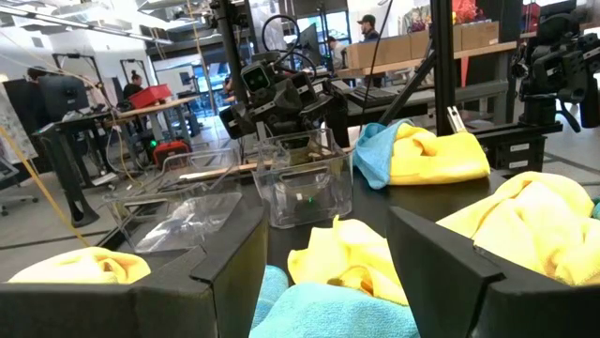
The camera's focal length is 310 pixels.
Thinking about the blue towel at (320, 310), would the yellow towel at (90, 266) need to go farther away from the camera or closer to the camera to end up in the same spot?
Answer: closer
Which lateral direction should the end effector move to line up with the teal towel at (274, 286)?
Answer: left
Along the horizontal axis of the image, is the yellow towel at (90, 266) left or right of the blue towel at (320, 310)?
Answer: left
